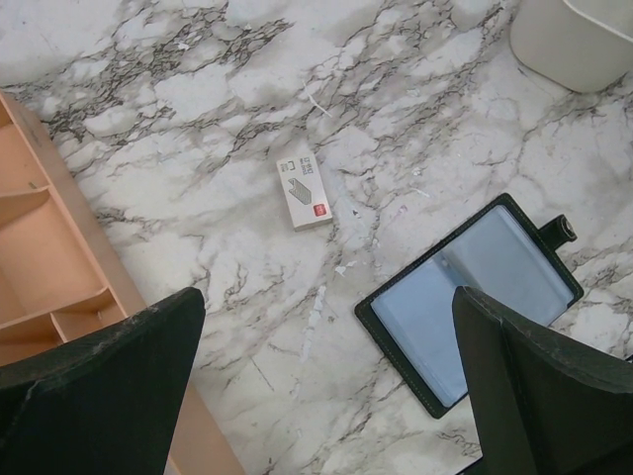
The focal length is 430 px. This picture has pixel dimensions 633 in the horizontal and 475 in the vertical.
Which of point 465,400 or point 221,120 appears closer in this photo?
point 465,400

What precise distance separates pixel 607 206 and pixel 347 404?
26.8cm

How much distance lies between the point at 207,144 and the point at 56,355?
275 millimetres

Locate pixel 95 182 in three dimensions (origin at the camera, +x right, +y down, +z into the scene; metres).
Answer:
(-0.168, -0.042, 0.340)

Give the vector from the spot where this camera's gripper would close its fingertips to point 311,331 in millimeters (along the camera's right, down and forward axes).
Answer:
(-9, 50, 174)

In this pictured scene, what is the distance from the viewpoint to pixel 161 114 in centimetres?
34.9

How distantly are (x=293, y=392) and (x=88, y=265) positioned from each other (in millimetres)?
167

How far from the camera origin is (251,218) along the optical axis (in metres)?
0.336

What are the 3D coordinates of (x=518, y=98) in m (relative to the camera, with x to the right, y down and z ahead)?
(0.173, -0.119, 0.353)

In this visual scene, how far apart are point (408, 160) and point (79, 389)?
0.302 m

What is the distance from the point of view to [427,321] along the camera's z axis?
0.316 m

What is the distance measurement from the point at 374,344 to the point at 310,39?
255 mm

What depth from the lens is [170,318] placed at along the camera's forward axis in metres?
0.122

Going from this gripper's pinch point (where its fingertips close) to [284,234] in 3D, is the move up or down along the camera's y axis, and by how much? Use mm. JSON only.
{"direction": "up", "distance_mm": 23}

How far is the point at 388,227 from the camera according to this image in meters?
0.336

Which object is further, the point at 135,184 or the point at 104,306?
the point at 135,184

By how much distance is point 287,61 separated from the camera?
0.357 metres

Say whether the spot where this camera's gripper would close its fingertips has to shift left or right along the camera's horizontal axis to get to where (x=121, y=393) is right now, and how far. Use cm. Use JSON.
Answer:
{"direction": "left", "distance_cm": 4.7}

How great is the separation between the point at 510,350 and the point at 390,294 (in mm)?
223

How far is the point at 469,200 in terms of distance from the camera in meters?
0.339

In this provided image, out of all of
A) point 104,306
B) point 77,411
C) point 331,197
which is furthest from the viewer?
point 331,197

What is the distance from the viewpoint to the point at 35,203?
0.994 ft

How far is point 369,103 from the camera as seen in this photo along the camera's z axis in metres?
0.352

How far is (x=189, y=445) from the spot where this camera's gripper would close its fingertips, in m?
0.165

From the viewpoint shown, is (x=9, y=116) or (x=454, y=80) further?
(x=454, y=80)

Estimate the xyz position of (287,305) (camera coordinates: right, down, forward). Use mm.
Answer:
(-21, 51, 326)

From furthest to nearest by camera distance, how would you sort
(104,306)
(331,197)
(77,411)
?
(331,197) > (104,306) > (77,411)
